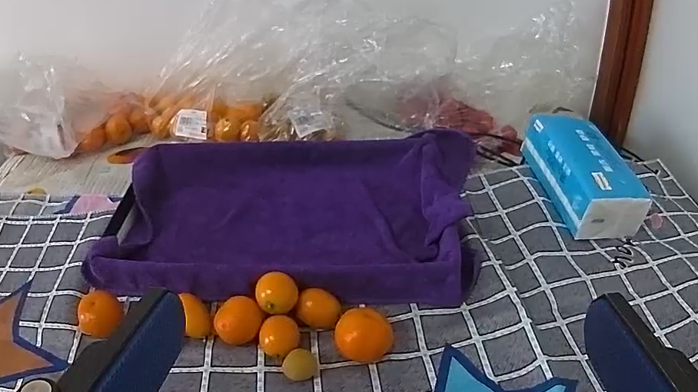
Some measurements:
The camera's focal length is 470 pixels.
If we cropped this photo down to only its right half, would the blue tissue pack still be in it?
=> yes
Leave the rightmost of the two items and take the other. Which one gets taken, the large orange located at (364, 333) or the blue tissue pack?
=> the large orange
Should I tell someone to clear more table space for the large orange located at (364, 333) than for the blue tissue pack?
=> no
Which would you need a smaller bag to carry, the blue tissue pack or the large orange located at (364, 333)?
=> the large orange
